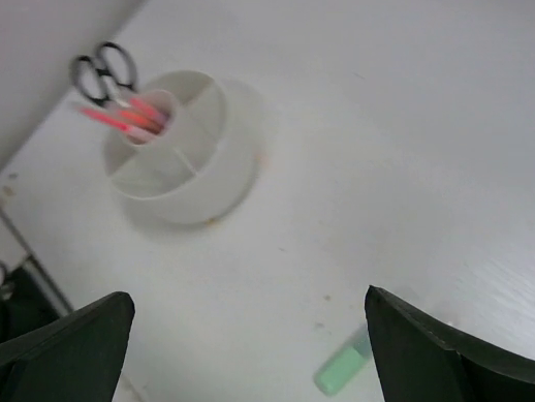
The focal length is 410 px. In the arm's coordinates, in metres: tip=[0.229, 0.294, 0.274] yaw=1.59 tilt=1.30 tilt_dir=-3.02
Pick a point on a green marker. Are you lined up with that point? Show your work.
Green marker: pixel (341, 367)
Where the gripper would land if lowered vertically: (353, 369)
Gap right in the picture ≈ -0.010 m
Gap up in the picture ≈ 0.002 m
Picture right, in the arm's axes = (cos(yaw), sin(yaw)) = (cos(1.59), sin(1.59)) = (-0.019, 1.000)
Picture up, in the arm's axes = (-sin(yaw), cos(yaw)) = (-1.000, -0.019)
Move = gap right * picture right + gap up * picture up = -0.010 * (-0.019, 1.000) + 0.002 * (-1.000, -0.019) = (-0.002, -0.010) m
Target = tip + move = (0.229, 0.294) + (-0.002, -0.010) = (0.227, 0.284) m
Length of the move = sqrt((-0.002)^2 + (-0.010)^2) = 0.010 m
Lined up (within 0.02 m)? 0.010 < 0.02, so yes
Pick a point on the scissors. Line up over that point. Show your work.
Scissors: pixel (96, 64)
Where the gripper would land if lowered vertically: (353, 369)
Gap right in the picture ≈ -0.211 m
Gap up in the picture ≈ 0.301 m
Picture right, in the arm's axes = (cos(yaw), sin(yaw)) = (cos(1.59), sin(1.59)) = (-0.019, 1.000)
Picture up, in the arm's axes = (-sin(yaw), cos(yaw)) = (-1.000, -0.019)
Move = gap right * picture right + gap up * picture up = -0.211 * (-0.019, 1.000) + 0.301 * (-1.000, -0.019) = (-0.297, -0.217) m
Target = tip + move = (0.229, 0.294) + (-0.297, -0.217) = (-0.068, 0.077) m
Length of the move = sqrt((-0.297)^2 + (-0.217)^2) = 0.368 m
Lined up before the move (within 0.02 m)? 0.368 >= 0.02, so no
